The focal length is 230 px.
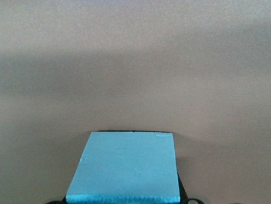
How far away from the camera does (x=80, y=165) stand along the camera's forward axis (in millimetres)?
132

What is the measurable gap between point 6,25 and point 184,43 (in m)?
0.123

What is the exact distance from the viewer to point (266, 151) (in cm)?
16.7

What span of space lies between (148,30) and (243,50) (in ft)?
0.210

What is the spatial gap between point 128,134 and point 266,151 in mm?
105

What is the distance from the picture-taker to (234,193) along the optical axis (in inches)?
7.15

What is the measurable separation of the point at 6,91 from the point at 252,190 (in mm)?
208

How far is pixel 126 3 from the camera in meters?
0.145

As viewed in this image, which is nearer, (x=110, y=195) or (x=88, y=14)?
(x=110, y=195)

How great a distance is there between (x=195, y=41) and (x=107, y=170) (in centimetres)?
9.7

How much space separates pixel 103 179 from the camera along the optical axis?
0.120 meters

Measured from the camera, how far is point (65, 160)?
0.189 metres

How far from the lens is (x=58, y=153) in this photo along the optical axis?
18.8 cm

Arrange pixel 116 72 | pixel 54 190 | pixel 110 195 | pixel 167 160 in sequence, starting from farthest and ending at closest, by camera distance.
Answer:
pixel 54 190 → pixel 116 72 → pixel 167 160 → pixel 110 195

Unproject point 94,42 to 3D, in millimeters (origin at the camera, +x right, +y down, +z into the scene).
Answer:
(-28, -40, 156)

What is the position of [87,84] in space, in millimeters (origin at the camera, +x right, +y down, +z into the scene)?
(-35, -13, 166)

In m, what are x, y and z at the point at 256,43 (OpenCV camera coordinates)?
(0.079, -0.038, 0.143)

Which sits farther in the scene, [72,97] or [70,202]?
[72,97]

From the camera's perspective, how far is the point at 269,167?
0.170 m

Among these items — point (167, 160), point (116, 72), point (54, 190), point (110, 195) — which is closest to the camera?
point (110, 195)

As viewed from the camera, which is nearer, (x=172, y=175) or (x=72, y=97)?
(x=172, y=175)

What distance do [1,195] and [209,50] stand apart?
0.218 meters

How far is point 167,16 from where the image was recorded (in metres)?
0.144
